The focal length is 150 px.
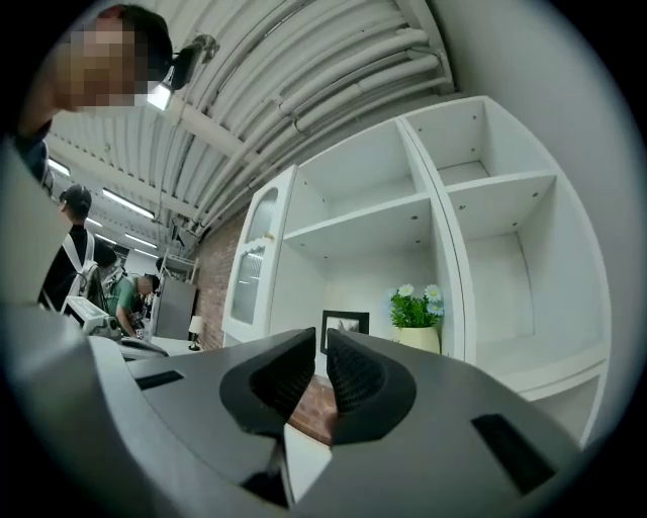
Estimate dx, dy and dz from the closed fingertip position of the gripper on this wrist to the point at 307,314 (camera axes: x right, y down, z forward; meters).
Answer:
(-0.045, 0.139, 0.381)

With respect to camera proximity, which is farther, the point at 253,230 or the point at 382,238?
the point at 253,230

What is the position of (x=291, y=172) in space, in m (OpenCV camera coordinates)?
(-0.124, -0.326, 0.543)

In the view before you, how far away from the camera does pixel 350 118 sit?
82.3 cm

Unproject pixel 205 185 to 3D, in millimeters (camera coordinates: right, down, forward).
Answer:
(-1808, -1087, 1881)

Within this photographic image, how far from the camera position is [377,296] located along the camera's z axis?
465mm

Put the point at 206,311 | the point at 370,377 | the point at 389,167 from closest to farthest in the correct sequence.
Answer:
the point at 370,377, the point at 389,167, the point at 206,311

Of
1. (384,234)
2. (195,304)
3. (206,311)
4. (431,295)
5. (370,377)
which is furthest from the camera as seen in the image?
(195,304)

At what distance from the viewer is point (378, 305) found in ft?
1.49

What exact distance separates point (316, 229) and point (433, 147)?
0.49 metres

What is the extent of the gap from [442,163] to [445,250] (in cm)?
47.6

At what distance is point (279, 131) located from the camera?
1214 millimetres

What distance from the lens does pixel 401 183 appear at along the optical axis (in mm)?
536

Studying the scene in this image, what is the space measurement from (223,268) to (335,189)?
1536mm

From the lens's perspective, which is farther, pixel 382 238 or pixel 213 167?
pixel 213 167

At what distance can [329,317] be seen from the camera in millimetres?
385

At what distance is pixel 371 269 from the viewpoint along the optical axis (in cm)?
50.3

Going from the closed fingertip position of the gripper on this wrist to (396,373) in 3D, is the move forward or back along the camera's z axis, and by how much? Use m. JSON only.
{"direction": "back", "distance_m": 0.057}

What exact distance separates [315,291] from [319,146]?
1162mm

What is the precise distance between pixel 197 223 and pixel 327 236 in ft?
9.46

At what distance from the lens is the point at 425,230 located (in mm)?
336

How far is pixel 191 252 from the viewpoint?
3.30 metres

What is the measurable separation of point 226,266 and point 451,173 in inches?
75.38

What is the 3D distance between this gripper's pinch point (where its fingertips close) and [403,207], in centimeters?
28.2

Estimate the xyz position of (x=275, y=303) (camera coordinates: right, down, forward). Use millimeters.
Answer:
(-132, 128, 399)

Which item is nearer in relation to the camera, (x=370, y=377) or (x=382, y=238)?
(x=370, y=377)

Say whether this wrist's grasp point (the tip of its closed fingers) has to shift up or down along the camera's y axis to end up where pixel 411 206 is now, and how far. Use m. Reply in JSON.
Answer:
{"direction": "up", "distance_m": 0.151}
